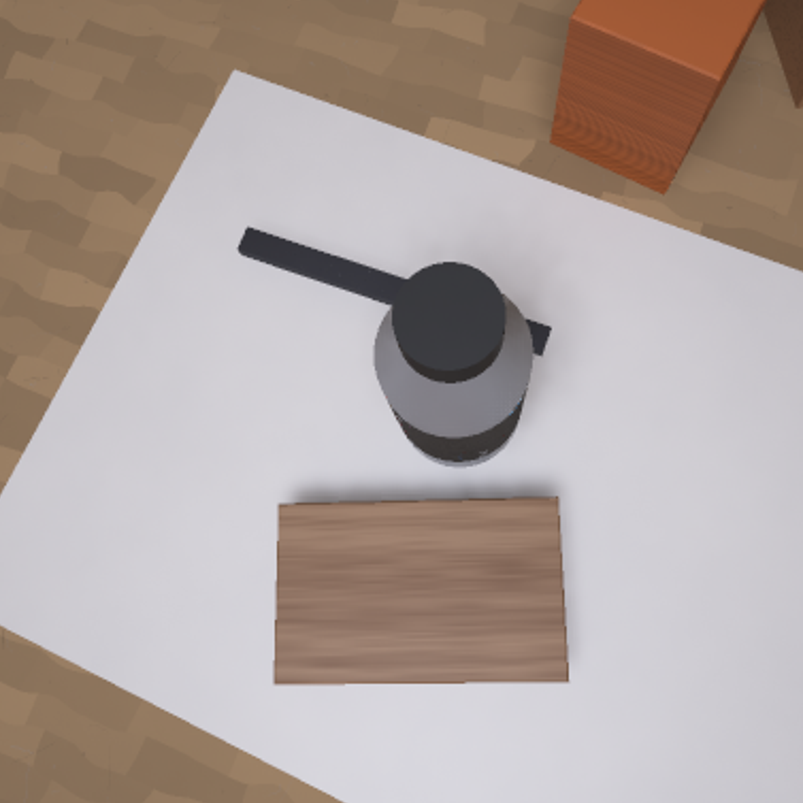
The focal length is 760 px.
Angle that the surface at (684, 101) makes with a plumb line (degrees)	0 deg
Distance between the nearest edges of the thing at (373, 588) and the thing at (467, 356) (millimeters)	14 millimeters
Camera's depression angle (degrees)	76 deg
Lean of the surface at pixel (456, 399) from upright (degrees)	28 deg
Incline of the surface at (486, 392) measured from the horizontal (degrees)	62 deg
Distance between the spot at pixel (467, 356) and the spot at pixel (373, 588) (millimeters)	114 millimeters
